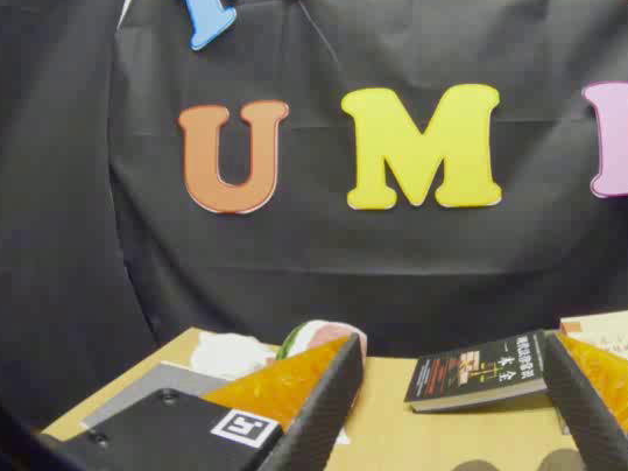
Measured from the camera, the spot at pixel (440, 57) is 28.2 inches away.
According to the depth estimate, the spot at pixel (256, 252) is 38.6 inches from the camera.
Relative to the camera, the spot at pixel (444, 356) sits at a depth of 27.2 inches.
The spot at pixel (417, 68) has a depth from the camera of 29.1 inches.
